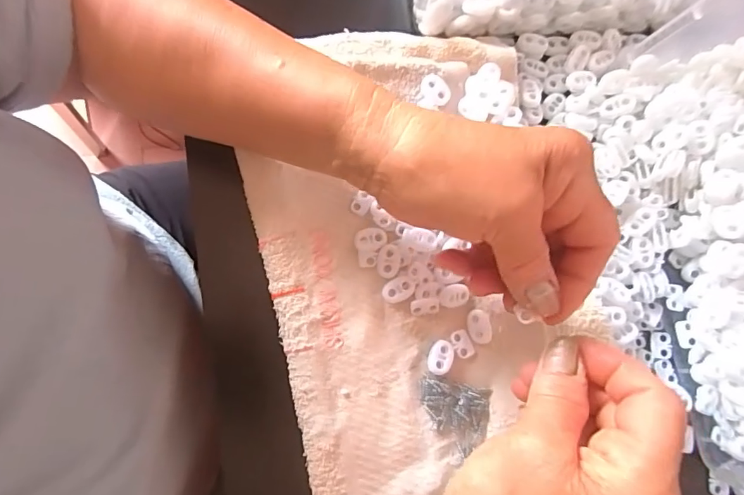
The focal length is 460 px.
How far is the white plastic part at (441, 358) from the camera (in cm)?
29.7
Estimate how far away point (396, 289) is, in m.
0.298
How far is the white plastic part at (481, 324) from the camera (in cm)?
29.9
